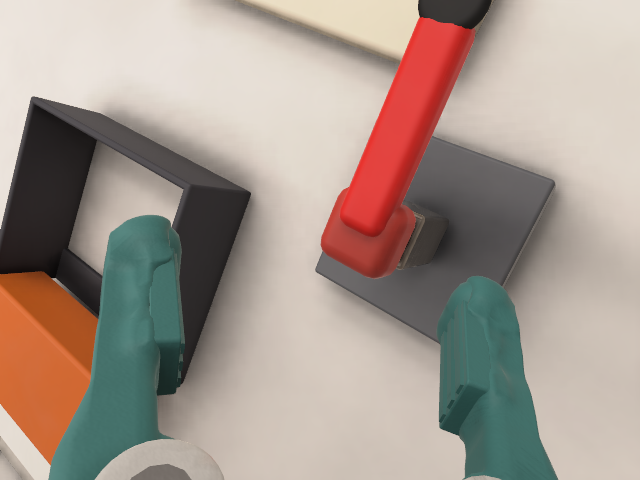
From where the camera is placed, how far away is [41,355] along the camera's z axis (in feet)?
0.969

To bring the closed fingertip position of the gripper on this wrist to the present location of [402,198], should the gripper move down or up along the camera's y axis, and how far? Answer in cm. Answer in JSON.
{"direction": "up", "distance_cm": 2.4}

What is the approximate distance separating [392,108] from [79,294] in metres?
0.333

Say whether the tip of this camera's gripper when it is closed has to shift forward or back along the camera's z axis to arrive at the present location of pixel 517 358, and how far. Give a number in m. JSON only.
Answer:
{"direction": "back", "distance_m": 0.020}

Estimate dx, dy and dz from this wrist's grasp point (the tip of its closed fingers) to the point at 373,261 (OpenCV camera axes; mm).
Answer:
(19, -3, 27)

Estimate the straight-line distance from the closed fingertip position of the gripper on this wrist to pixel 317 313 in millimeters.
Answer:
147

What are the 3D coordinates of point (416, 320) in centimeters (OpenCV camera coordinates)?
(4.8, 4.0, 21.8)

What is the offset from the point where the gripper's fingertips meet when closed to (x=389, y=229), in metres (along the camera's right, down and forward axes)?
(0.024, -0.014, 0.025)

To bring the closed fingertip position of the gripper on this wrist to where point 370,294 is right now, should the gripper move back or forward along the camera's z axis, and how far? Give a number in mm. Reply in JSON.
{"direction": "forward", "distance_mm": 107}

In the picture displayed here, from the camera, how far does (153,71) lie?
33.1 centimetres

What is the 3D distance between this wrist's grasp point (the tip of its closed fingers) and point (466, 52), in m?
0.084

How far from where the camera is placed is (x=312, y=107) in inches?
10.46

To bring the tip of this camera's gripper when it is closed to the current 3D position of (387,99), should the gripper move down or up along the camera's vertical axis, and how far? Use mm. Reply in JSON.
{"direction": "up", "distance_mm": 56}

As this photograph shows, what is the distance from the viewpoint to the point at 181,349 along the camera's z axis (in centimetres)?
8.4

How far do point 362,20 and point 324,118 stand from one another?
0.056 meters

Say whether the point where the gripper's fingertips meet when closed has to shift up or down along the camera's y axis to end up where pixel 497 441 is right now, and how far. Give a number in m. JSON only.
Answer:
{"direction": "down", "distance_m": 0.026}

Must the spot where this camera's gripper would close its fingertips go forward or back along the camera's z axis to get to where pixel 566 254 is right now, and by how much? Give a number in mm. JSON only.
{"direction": "forward", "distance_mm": 80}

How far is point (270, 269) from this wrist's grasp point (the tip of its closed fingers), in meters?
0.163

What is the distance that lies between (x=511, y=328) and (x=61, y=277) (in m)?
0.385

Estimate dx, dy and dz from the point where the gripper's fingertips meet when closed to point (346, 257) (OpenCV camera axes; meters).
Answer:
(0.010, -0.004, 0.032)
